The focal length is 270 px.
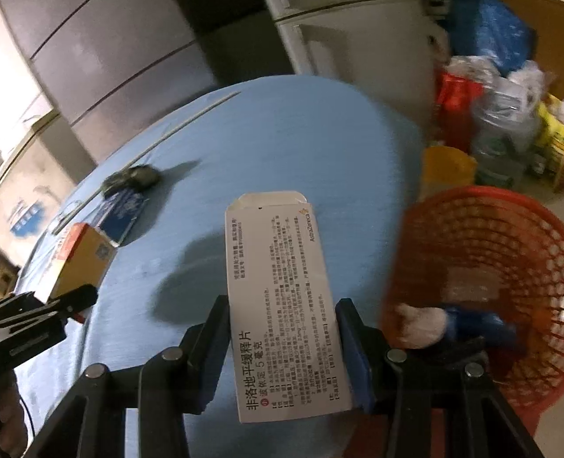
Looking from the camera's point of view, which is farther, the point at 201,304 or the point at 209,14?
the point at 209,14

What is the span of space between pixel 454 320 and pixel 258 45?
144.9 cm

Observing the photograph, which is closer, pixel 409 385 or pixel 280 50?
pixel 409 385

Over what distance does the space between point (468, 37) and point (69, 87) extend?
1572mm

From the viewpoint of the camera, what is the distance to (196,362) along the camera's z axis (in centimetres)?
7.2

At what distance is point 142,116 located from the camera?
30.09 inches

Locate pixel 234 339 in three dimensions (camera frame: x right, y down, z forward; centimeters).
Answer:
(-1.9, 4.4, 10.2)

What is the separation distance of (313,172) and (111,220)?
270 mm

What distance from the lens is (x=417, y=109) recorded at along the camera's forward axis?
0.88 m

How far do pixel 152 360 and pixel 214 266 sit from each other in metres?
0.17

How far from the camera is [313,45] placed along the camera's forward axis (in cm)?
68.9

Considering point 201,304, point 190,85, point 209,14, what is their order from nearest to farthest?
1. point 201,304
2. point 190,85
3. point 209,14

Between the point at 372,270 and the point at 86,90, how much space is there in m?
0.99

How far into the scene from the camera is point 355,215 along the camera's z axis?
21.4 centimetres

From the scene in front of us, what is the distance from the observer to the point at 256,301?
0.364 ft

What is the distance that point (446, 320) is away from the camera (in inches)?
8.73

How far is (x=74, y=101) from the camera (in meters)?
0.65

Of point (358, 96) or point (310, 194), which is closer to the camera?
point (310, 194)

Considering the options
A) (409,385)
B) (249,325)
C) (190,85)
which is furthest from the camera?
(190,85)

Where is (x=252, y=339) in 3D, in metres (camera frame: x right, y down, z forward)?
(-0.012, 0.044, 0.102)

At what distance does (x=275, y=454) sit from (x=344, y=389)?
9.2 centimetres

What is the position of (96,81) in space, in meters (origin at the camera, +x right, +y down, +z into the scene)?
(-0.605, -0.484, 0.632)

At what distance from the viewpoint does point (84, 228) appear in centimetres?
18.8
